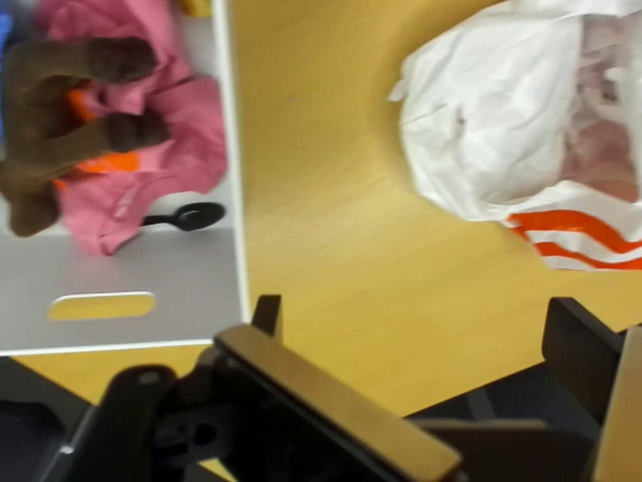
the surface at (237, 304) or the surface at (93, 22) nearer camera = The surface at (93, 22)
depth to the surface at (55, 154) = 36.0 centimeters
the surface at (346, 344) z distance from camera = 74.0 centimeters
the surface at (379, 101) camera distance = 48.4 centimeters
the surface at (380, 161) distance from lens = 53.0 centimeters
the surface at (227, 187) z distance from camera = 51.0 centimeters
